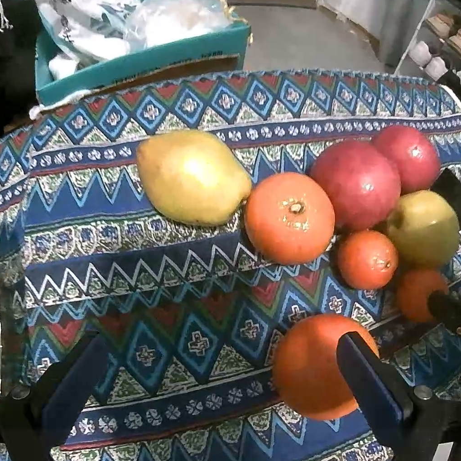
If the large orange at [309, 383] were shoved straight away from the yellow pear at [194, 179], which way would it slide in the camera's view, left or right? Answer: right
If the yellow pear at [194, 179] should be pushed toward the darker red apple at [359, 180], do the fingers go on its left or right side in the camera image? Answer: left
Which border of the frame, right or left, lies furthest from the large orange at [309, 383]? Answer: left
Say the darker red apple at [359, 180] is blown rightward. Does it drift toward the edge or the middle of the image? Answer: the edge
